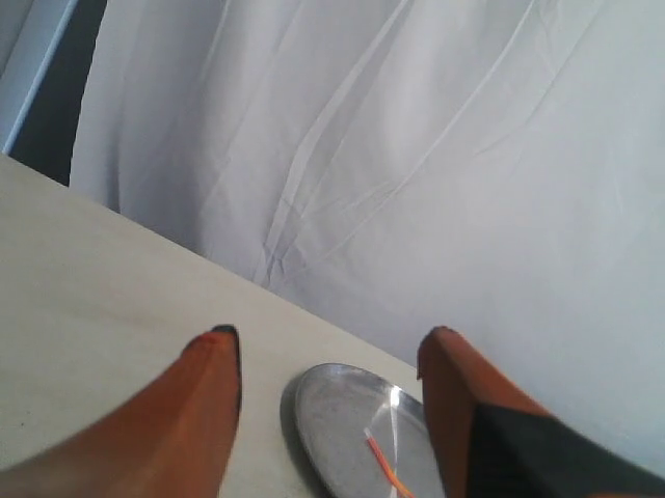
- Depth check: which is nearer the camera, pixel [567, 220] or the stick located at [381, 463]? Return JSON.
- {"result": "stick located at [381, 463]"}
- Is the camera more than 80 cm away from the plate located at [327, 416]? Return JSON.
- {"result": false}
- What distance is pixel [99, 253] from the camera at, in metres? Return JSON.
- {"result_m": 0.525}
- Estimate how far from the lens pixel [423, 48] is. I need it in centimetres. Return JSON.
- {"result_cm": 70.4}
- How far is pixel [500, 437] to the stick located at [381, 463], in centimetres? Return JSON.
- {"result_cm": 45.3}
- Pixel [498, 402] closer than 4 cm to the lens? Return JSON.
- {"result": false}
